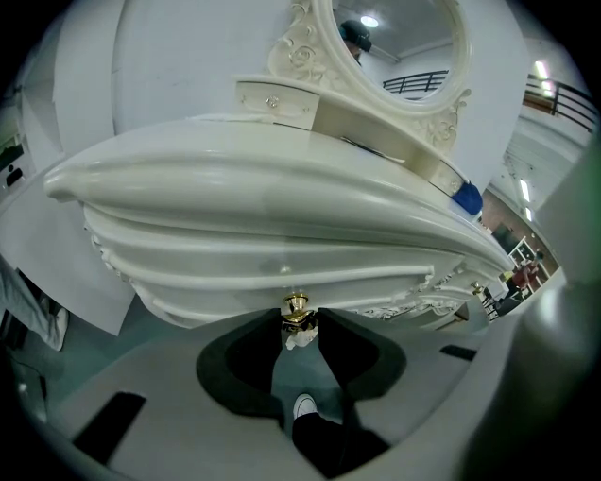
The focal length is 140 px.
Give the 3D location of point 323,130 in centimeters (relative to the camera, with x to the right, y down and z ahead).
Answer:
(5.8, -27.7, 30.6)

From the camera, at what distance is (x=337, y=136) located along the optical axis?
33.9 cm

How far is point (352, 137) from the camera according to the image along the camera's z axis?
0.339 meters

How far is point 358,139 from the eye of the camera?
0.341m

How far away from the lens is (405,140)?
274 millimetres

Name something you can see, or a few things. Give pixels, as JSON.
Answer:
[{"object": "small gold drawer knob", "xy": [296, 308]}]

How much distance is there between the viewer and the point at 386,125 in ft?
0.813

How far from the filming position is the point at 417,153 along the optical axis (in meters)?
0.306

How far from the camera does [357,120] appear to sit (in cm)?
26.6

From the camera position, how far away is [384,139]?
0.307 metres
